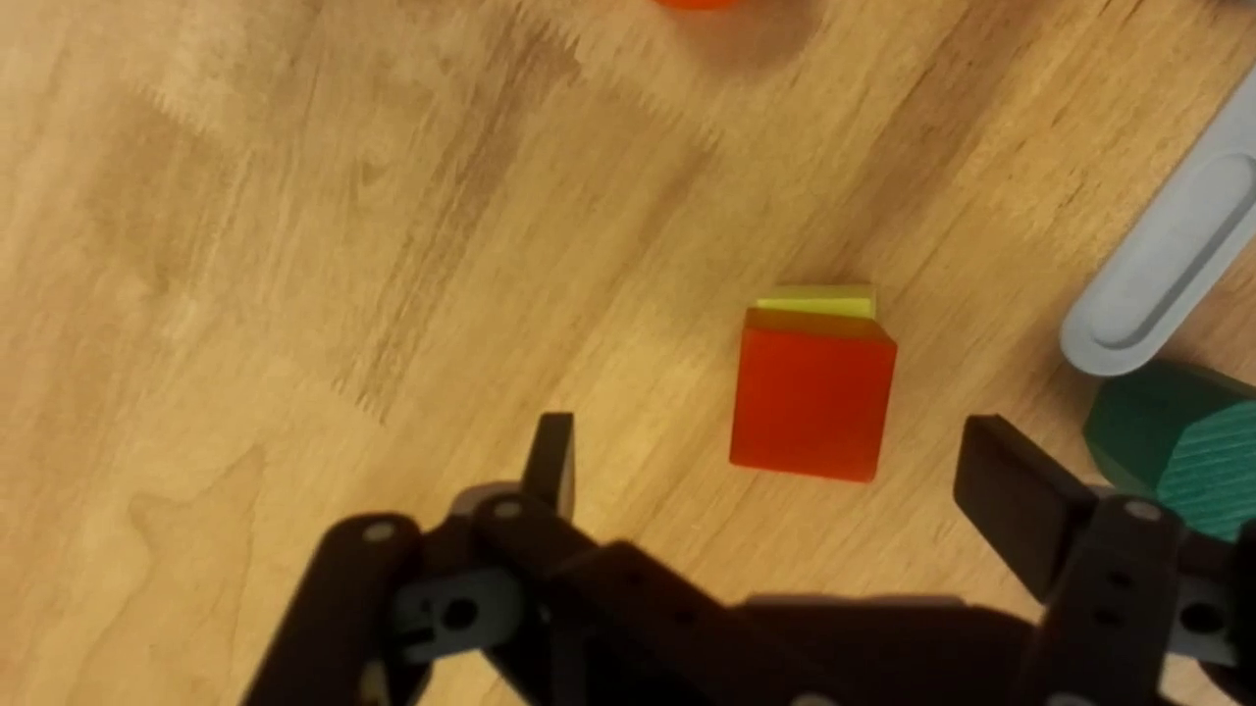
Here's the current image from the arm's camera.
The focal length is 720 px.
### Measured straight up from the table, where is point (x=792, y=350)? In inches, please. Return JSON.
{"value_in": 2.0}

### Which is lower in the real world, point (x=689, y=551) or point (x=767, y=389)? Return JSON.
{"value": "point (x=689, y=551)"}

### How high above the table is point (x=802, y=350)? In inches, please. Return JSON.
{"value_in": 2.0}

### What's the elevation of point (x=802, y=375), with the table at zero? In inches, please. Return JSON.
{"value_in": 2.0}

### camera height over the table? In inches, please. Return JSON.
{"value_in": 8.3}

